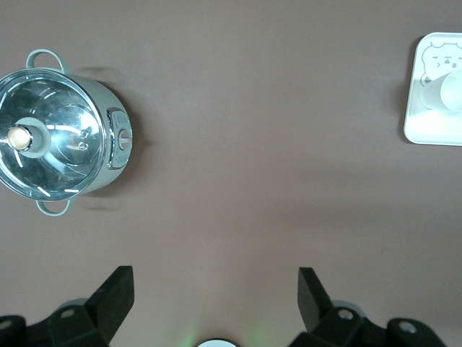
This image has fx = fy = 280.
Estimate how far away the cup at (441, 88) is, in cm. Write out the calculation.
Actual size ≈ 6.2 cm
Endpoints: (441, 76), (441, 110)
Apparent size = 110 − 76 = 34 px
Distance = focal length × actual size / apparent size = 280 × 6.2 / 34 = 51.1 cm
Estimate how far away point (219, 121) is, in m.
0.62
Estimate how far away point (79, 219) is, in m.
0.67
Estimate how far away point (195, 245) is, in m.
0.67
